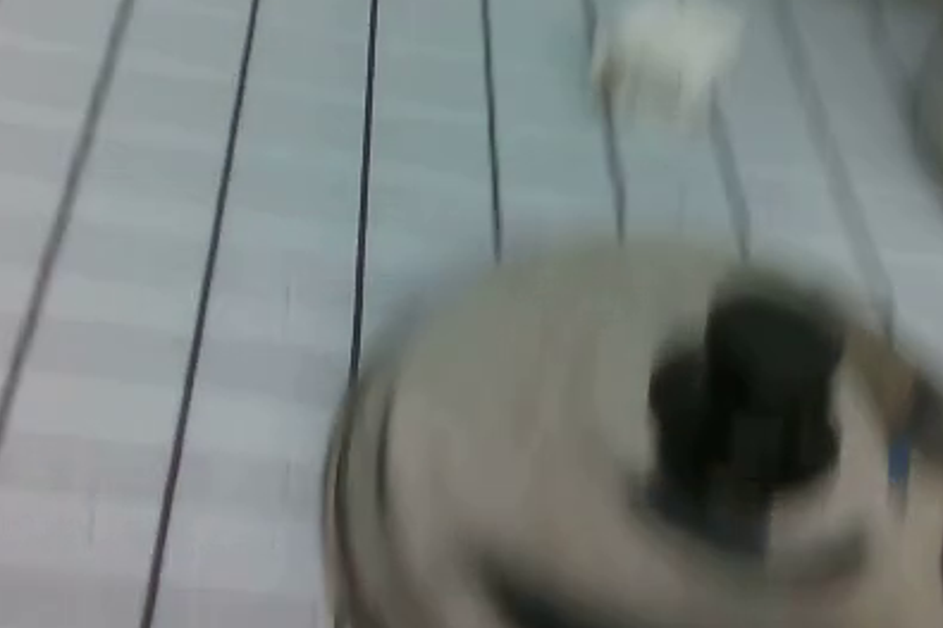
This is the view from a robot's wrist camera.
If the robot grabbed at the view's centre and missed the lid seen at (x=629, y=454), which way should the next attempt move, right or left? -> right
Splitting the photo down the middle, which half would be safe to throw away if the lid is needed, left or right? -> left
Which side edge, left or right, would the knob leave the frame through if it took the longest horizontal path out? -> left
